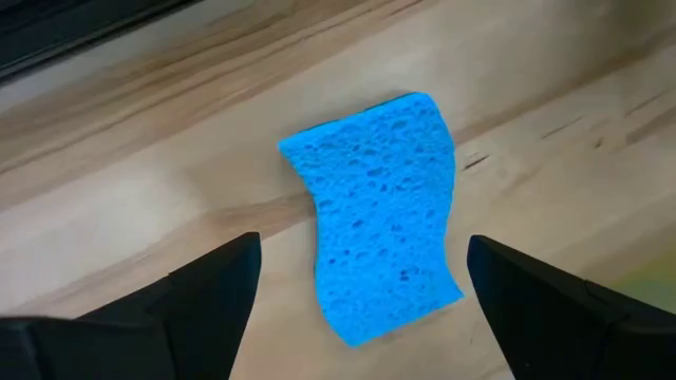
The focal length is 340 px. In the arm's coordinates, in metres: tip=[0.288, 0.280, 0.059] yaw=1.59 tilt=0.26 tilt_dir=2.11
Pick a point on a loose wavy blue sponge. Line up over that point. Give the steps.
Loose wavy blue sponge: at (381, 211)
Going straight down, the gripper lands at: (347, 222)
Error right in the image ≈ 0.014 m
Error up in the image ≈ 0.004 m
Image right, in the arm's axes = (cos(yaw), sin(yaw)) = (cos(1.59), sin(1.59)) = (-0.019, 1.000)
Image up, in the arm's axes = (-sin(yaw), cos(yaw)) = (-1.000, -0.019)
Move = error right · image right + error up · image up = 0.014 · (-0.019, 1.000) + 0.004 · (-1.000, -0.019) = (-0.004, 0.014) m
Target = tip + move = (0.288, 0.280) + (-0.004, 0.014) = (0.284, 0.294) m
Distance to move = √((-0.004)² + 0.014²) = 0.015 m
Lined up to begin with (within 0.02 m)? 0.015 < 0.02, so yes
